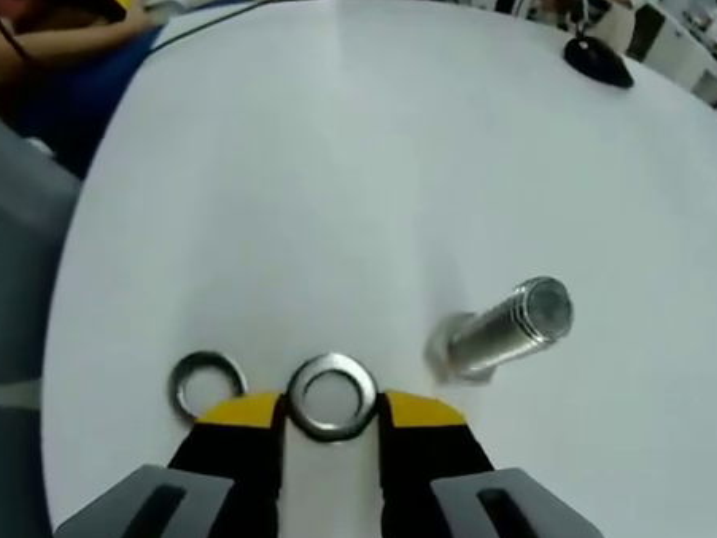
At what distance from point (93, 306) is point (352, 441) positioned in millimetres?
139

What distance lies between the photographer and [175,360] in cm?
12.6

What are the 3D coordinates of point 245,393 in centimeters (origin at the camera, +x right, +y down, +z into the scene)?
(-4.4, 5.1, 12.3)

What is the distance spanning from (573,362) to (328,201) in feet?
0.485

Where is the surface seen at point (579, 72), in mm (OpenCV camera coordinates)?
(242, -197, 254)

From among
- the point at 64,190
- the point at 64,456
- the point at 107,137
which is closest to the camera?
the point at 64,456

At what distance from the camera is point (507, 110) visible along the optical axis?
0.206 meters

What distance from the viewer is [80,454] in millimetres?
100

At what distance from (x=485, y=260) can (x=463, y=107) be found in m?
0.113

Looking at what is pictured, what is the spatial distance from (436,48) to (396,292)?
216 mm

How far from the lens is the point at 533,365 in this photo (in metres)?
0.137

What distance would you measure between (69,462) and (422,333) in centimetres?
18.2

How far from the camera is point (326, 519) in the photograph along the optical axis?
106 millimetres

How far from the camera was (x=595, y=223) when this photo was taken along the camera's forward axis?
0.173 metres

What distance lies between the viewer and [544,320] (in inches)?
2.97

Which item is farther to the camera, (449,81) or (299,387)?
(449,81)

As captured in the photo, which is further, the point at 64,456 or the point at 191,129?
the point at 191,129

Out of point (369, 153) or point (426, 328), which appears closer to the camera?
point (426, 328)

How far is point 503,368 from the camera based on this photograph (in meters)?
0.136

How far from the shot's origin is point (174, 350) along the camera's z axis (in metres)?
0.128

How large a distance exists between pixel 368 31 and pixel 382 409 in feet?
0.921

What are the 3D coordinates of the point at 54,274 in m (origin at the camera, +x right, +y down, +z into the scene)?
(-0.200, 0.008, 0.157)

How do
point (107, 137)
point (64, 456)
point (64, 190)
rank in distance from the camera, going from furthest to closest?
point (107, 137) > point (64, 190) > point (64, 456)
